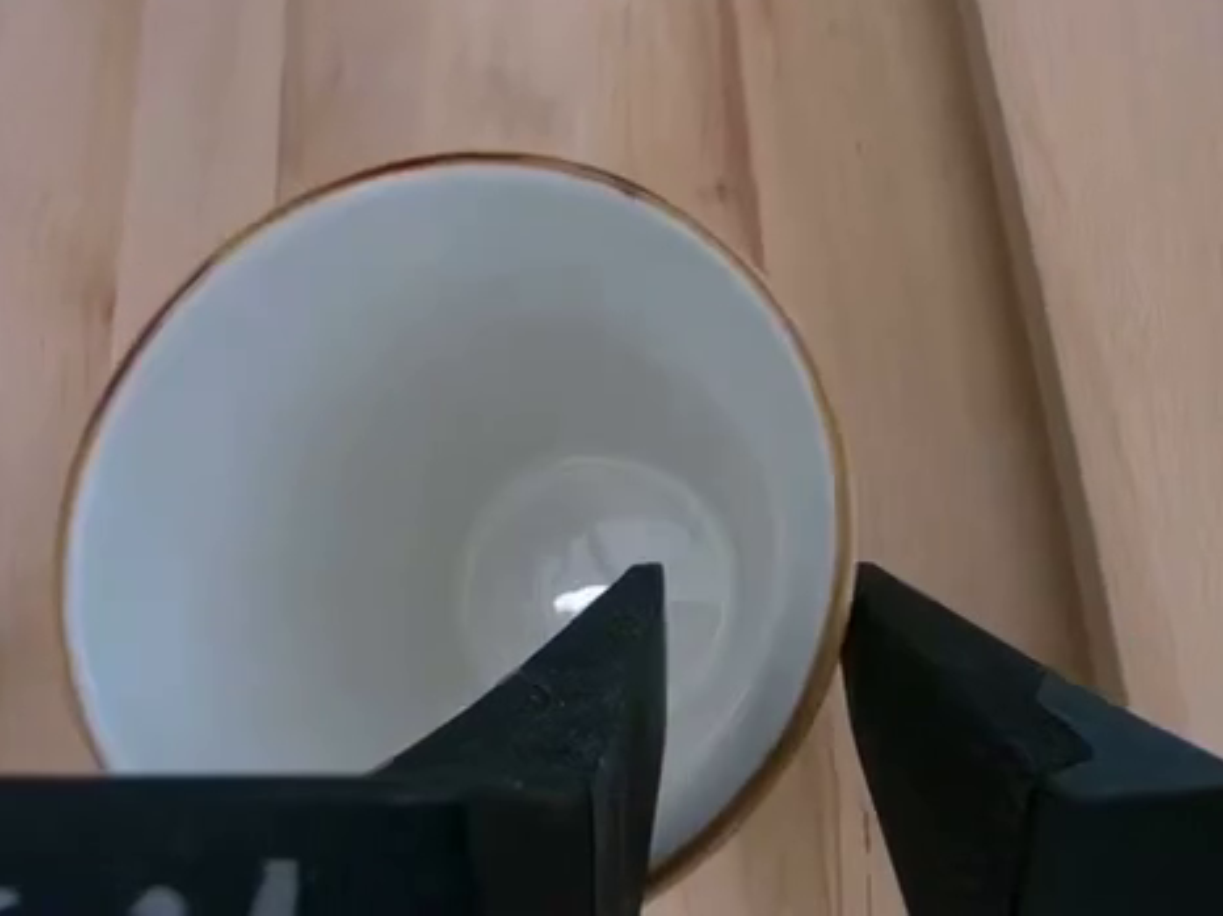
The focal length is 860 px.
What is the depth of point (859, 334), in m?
0.232
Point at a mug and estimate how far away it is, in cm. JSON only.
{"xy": [463, 400], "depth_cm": 13.8}
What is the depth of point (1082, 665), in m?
0.209
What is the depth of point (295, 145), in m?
0.256
